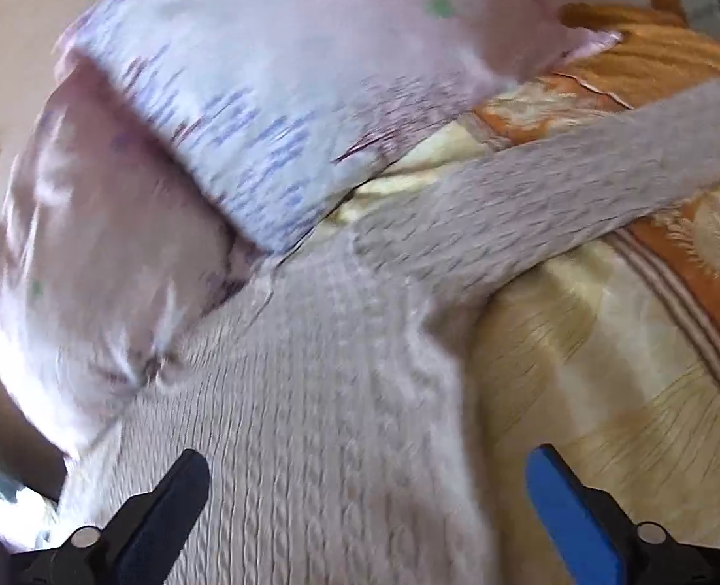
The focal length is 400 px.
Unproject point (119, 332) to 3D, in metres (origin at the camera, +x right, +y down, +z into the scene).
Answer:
(-0.297, 0.042, 0.432)

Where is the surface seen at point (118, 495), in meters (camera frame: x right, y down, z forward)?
(-0.285, 0.227, 0.363)

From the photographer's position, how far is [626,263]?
163 mm

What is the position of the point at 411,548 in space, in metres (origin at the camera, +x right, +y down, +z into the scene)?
(0.021, 0.102, 0.138)

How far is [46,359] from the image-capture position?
425mm

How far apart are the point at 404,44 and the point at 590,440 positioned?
0.33m

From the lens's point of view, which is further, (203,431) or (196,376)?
(196,376)

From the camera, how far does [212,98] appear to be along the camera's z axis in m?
0.35

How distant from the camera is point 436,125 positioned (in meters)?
0.36

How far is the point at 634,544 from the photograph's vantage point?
54 mm

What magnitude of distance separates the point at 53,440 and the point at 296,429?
62.3 centimetres

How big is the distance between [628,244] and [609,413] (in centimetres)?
9.1

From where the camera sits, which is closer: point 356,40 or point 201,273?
point 356,40

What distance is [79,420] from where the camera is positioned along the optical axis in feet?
1.60

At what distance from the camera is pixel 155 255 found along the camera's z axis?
1.352ft

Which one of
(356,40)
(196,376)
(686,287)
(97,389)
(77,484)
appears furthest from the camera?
(77,484)

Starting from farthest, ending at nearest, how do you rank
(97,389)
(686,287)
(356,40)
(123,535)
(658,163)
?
(97,389)
(356,40)
(658,163)
(686,287)
(123,535)

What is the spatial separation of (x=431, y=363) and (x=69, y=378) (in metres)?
0.51

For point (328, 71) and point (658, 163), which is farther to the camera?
point (328, 71)

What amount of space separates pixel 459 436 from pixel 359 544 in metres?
0.07

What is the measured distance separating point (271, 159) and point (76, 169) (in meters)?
0.23

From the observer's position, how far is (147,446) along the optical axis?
0.38 metres

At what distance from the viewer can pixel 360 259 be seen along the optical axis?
315 millimetres
